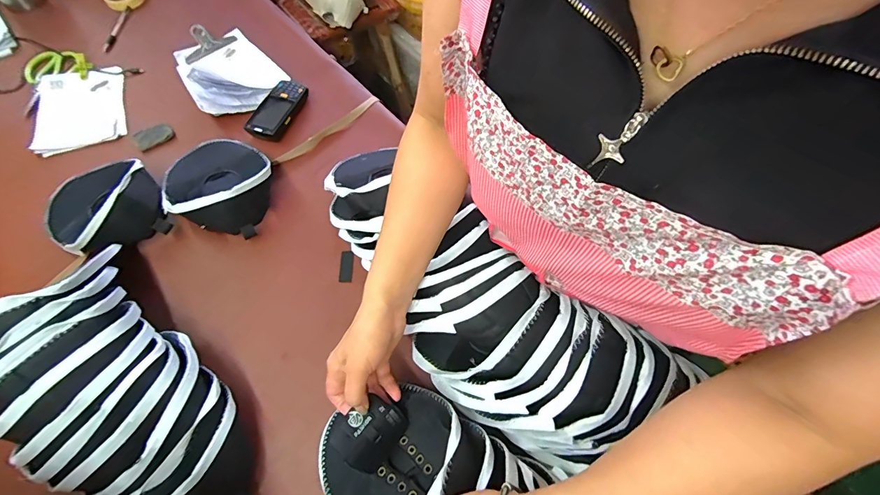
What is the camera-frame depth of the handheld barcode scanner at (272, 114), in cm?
78.3
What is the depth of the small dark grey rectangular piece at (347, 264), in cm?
64.5
